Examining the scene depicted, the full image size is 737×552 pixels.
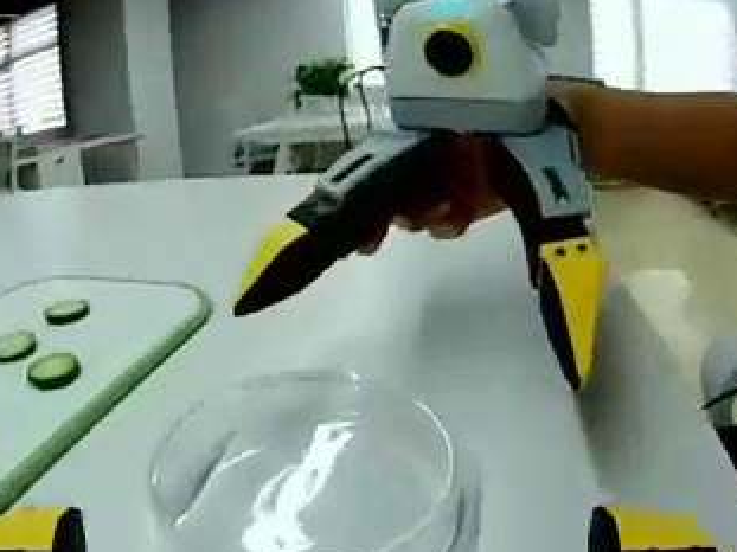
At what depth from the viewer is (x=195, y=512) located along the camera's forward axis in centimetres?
15.1

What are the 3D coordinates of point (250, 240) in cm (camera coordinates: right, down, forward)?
(-11.0, -3.3, 45.5)

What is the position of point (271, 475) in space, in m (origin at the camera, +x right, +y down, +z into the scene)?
(-0.035, 0.073, 0.171)

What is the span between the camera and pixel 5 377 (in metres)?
0.216

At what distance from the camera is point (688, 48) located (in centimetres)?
376.3

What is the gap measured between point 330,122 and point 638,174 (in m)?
2.061

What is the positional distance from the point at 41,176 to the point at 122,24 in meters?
1.824

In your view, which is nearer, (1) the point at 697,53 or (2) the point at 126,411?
(2) the point at 126,411

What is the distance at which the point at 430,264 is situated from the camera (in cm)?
37.7

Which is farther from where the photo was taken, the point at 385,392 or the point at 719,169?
the point at 719,169

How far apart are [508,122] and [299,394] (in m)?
0.158

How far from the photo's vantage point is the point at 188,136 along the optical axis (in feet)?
16.108

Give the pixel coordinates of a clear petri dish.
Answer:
(306,486)

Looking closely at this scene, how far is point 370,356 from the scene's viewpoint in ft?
0.825

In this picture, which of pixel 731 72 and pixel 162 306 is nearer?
pixel 162 306

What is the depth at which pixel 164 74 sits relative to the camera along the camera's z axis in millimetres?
4037

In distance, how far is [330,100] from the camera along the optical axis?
2.682 meters

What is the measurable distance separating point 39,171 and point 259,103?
103.95 inches
